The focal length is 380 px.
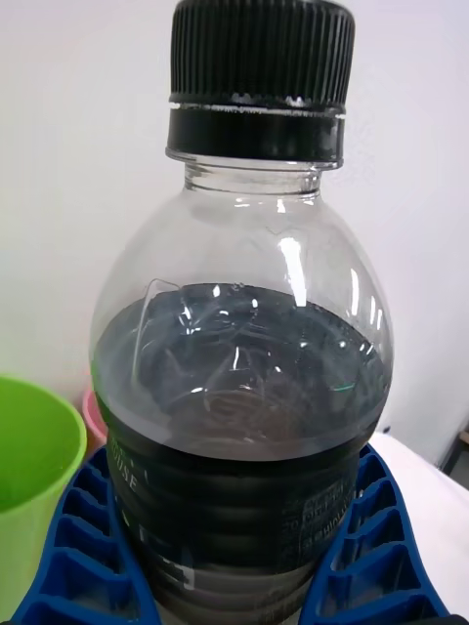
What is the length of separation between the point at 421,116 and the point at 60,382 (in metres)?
0.580

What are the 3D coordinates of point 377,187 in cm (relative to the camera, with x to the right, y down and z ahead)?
(20.7, -18.1, 54.7)

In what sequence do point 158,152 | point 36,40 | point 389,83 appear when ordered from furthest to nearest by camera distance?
1. point 389,83
2. point 158,152
3. point 36,40

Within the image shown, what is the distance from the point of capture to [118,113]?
329mm

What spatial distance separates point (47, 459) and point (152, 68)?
0.348m

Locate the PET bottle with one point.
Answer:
(244, 392)

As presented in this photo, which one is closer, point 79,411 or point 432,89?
point 79,411

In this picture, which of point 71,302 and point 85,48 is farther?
point 71,302

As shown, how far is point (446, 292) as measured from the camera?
0.774 metres

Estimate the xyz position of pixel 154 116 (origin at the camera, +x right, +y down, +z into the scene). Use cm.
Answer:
(-7.1, -18.0, 34.8)

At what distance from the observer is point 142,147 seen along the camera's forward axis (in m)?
0.350

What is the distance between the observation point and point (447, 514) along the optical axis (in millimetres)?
715

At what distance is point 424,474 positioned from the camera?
82.7 cm

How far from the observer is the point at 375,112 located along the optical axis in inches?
19.35

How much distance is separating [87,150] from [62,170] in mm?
27

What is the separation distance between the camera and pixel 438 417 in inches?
40.36

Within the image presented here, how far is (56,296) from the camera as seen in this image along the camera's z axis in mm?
353

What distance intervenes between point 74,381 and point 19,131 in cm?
23.4
